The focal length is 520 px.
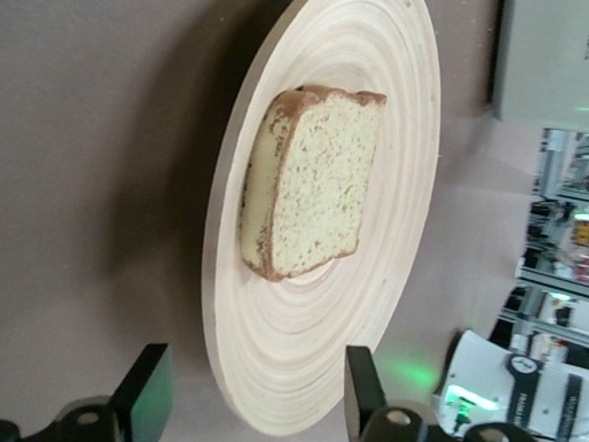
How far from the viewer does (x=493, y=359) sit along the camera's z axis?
3.036 feet

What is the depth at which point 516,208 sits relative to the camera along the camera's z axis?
1.241 meters

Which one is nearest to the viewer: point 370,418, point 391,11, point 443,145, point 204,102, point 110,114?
point 370,418

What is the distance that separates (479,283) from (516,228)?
35.0 cm

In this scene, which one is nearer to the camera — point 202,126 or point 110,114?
point 110,114

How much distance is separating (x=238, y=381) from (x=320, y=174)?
0.118 meters

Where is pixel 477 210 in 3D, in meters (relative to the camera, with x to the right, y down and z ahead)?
(0.303, -0.017, 0.864)

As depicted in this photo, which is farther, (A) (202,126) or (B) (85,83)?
(A) (202,126)

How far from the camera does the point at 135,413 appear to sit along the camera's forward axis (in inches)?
4.93

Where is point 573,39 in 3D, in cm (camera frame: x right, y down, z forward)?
(36.1, -23.5, 65.8)

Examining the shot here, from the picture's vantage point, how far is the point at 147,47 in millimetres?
219

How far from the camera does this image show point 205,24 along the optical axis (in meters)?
0.244

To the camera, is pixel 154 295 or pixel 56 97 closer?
pixel 56 97

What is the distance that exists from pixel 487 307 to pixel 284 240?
3.398 ft

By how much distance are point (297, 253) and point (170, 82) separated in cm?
11.6

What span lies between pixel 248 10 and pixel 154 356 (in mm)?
193

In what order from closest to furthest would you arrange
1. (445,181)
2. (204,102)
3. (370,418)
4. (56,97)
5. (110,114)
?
(370,418), (56,97), (110,114), (204,102), (445,181)

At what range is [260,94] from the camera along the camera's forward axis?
0.735 feet

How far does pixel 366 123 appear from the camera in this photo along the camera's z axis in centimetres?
33.6

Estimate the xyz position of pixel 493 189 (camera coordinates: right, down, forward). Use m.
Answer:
(0.362, -0.058, 0.946)

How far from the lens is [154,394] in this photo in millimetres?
144

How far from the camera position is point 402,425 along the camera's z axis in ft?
0.377

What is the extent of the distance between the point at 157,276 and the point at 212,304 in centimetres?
5.0
